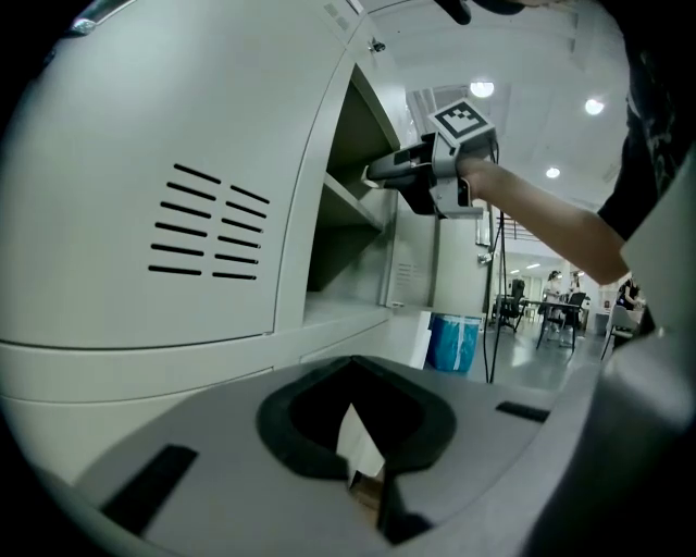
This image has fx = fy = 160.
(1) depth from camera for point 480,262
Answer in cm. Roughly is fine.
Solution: 33 cm
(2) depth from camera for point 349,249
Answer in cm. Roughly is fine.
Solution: 48 cm
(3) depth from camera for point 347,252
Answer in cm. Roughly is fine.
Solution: 48 cm
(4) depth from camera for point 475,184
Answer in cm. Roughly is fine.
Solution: 17 cm
